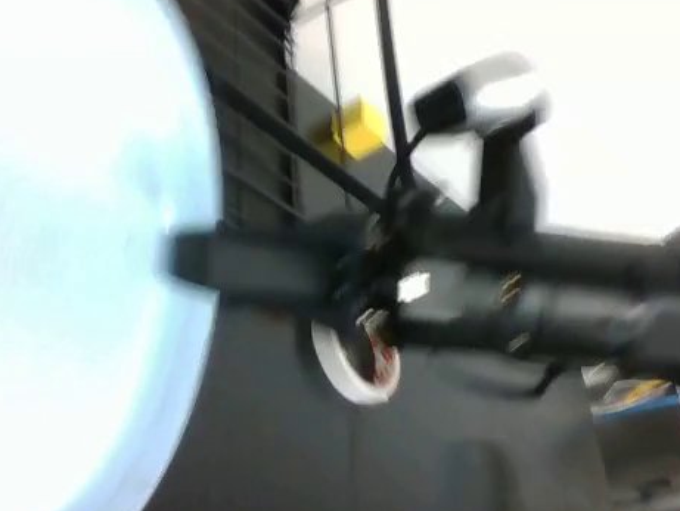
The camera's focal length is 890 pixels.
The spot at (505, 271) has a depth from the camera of 36 centimetres.
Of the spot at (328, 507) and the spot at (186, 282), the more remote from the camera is the spot at (328, 507).
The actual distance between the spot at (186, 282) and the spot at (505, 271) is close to 13 centimetres.
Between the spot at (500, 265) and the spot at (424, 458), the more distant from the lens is the spot at (424, 458).
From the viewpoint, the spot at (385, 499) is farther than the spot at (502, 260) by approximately 33 centimetres.
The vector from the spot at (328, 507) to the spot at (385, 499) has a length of 8 centimetres.
